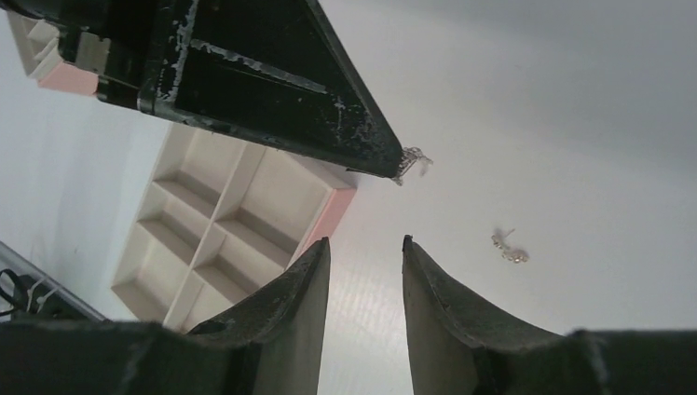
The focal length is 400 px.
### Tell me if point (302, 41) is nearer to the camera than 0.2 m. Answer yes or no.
Yes.

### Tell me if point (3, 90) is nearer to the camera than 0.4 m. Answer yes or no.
No.

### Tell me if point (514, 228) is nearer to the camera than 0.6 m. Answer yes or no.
Yes.

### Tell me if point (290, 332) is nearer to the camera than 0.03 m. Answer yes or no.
No.

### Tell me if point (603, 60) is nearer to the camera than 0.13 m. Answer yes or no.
No.

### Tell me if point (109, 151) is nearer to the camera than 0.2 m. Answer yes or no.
No.

